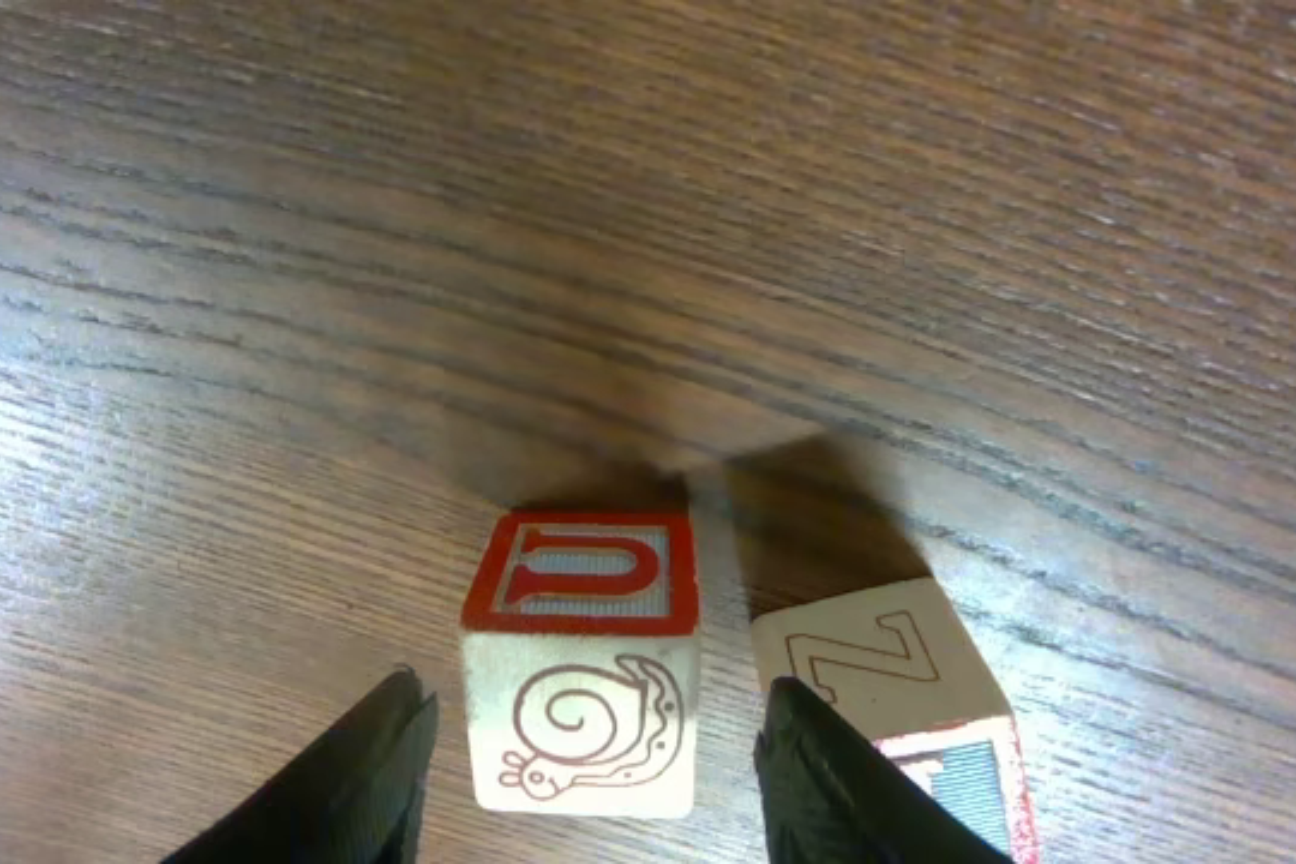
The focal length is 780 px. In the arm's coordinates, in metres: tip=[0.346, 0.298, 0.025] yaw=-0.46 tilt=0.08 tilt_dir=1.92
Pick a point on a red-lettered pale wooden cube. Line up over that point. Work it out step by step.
Red-lettered pale wooden cube: pixel (579, 625)
Spot straight below the gripper: (589, 715)
Gap right in the picture ≈ -0.001 m
Gap up in the picture ≈ 0.011 m
Picture right, in the arm's axes = (cos(yaw), sin(yaw)) = (cos(-0.46), sin(-0.46)) = (0.896, -0.444)
Picture up, in the arm's axes = (-sin(yaw), cos(yaw)) = (0.444, 0.896)
Move = gap right · picture right + gap up · picture up = -0.001 · (0.896, -0.444) + 0.011 · (0.444, 0.896) = (0.004, 0.010) m
New position = tip + move = (0.346, 0.298) + (0.004, 0.010) = (0.350, 0.308) m
Length of the move = √(0.004² + 0.010²) = 0.011 m
Lined up already (within 0.02 m)? 0.011 < 0.02, so yes
